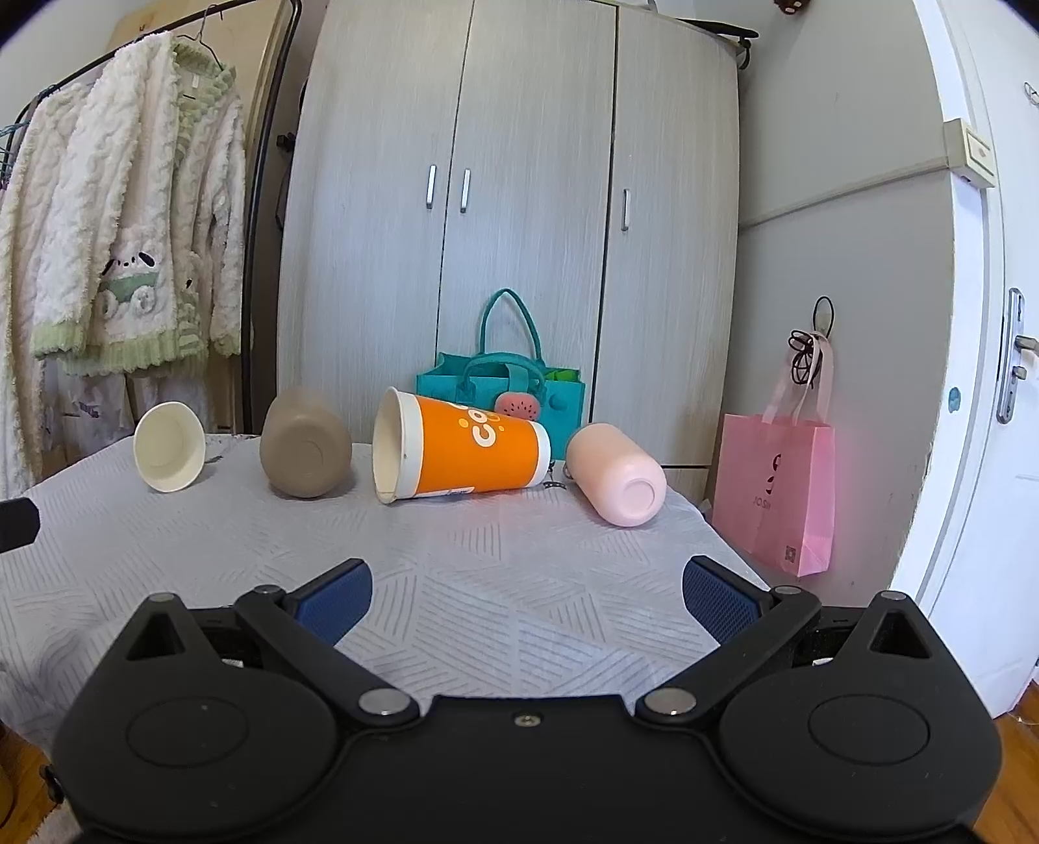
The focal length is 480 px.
<question>Is it wrong to say that the orange paper cup sits left of the pink tumbler from the camera's point of view?</question>
<answer>no</answer>
<question>For a viewer looking at a mirror reflection of this photo, which item sits on the left-hand side, the orange paper cup or the pink tumbler?</question>
<answer>the pink tumbler</answer>
<question>Of two statements, 'the pink bag located at (773,493) is left of the centre' and 'the pink bag located at (773,493) is right of the centre', which is false, the second or the first?</question>
<answer>the first</answer>
<question>If I poke the pink bag located at (773,493) on its left side, will it slide toward the centre of the photo?</question>
<answer>no</answer>
